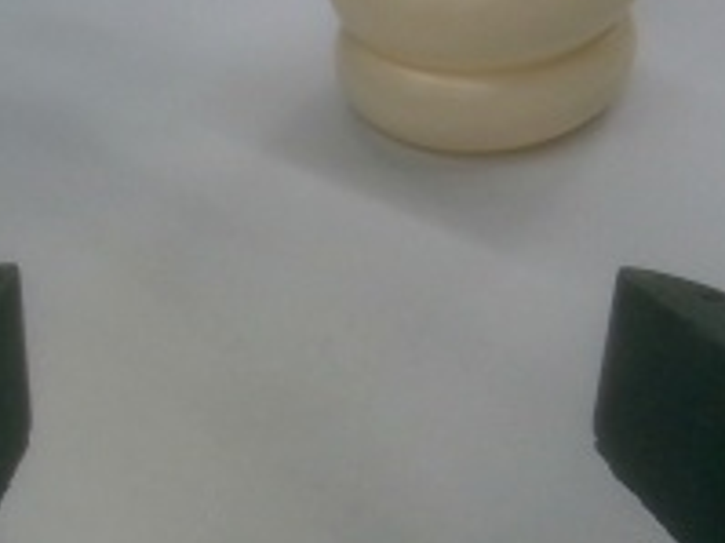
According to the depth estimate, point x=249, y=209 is 0.270 m from the camera.
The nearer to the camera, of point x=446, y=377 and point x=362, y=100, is point x=446, y=377.
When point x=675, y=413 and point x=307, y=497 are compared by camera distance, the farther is point x=307, y=497.
